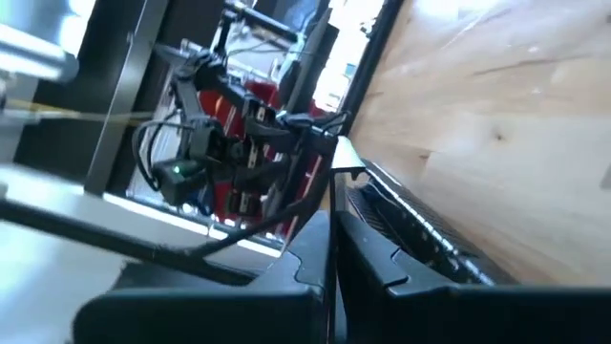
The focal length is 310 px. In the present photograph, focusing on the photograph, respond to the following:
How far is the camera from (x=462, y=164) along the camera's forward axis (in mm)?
292

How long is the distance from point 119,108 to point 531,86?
2.59 m

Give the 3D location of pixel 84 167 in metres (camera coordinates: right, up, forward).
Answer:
(-1.629, 0.038, 2.271)

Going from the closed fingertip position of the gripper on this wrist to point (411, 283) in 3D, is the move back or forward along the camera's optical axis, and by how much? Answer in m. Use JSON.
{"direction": "back", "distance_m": 0.051}

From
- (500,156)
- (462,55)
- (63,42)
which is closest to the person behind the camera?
(500,156)

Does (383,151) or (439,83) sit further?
(383,151)

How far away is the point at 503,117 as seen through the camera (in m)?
0.27

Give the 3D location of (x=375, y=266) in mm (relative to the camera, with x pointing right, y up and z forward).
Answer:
(15, -20, 65)

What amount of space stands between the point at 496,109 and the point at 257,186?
0.31m

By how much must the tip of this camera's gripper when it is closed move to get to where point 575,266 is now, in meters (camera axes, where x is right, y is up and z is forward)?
(0.144, -0.034, 0.064)

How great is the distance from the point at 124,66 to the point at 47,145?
31.59 inches

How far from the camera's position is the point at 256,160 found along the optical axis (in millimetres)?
467

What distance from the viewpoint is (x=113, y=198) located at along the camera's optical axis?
228.8cm

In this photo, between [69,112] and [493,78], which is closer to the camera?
[493,78]

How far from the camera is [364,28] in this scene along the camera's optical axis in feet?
2.38

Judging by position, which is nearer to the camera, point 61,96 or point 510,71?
point 510,71

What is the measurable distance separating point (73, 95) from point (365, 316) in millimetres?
2800

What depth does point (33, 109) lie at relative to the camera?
83.58 inches

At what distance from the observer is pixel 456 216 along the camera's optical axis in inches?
10.78

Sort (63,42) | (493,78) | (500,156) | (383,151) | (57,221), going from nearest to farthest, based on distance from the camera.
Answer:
1. (500,156)
2. (493,78)
3. (383,151)
4. (57,221)
5. (63,42)

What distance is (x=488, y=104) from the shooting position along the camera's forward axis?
0.29m

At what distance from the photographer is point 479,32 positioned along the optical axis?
1.127ft

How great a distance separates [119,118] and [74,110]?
1.003 feet

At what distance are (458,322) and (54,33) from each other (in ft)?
8.89

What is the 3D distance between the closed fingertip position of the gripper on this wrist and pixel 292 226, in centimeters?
63.6

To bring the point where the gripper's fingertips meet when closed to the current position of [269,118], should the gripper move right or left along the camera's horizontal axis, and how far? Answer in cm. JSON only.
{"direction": "left", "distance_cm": 6.7}

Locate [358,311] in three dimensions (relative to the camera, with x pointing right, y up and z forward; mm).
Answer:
(13, -34, 75)
